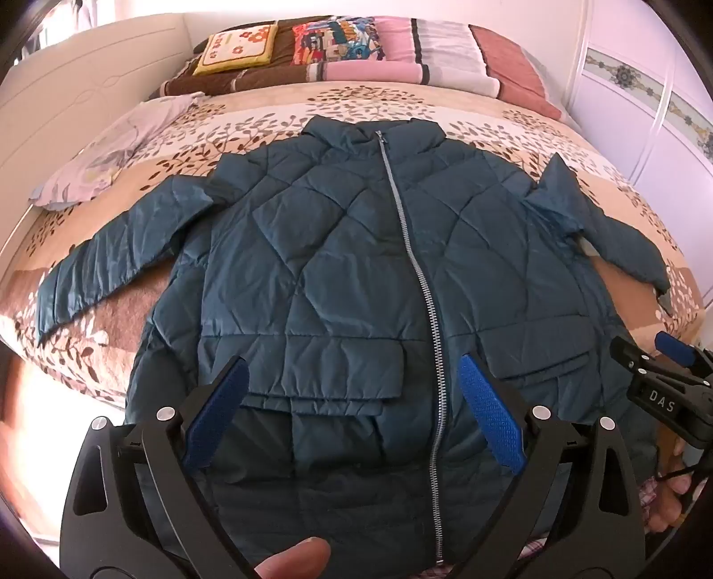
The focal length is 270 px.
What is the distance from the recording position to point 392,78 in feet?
2.578

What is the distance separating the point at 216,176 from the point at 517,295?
40.1cm

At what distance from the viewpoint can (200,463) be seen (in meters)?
0.062

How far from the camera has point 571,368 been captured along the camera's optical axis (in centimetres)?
18.8

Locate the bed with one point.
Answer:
(468, 112)

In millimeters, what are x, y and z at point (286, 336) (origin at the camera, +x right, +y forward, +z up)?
(-50, 201, -37)

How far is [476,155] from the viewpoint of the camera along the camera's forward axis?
39.1cm

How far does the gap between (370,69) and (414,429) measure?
1.081 metres

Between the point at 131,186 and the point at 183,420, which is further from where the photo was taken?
the point at 131,186

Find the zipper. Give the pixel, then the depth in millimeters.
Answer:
(416,267), 253 millimeters

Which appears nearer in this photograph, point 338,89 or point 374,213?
point 374,213

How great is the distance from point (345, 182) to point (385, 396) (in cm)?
25.7

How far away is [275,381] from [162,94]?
1.257 metres

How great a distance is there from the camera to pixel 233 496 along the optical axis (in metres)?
0.137

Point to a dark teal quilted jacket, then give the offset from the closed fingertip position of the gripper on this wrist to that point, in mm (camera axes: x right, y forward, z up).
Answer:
(339,267), offset (-11, 107, 52)

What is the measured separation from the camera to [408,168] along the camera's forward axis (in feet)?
1.198

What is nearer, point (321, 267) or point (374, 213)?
point (321, 267)

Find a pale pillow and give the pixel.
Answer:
(112, 152)

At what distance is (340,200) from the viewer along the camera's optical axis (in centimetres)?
30.4

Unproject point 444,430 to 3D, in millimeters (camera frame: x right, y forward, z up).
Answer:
(76, 191, -117)

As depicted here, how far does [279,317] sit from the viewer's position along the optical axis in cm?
21.1
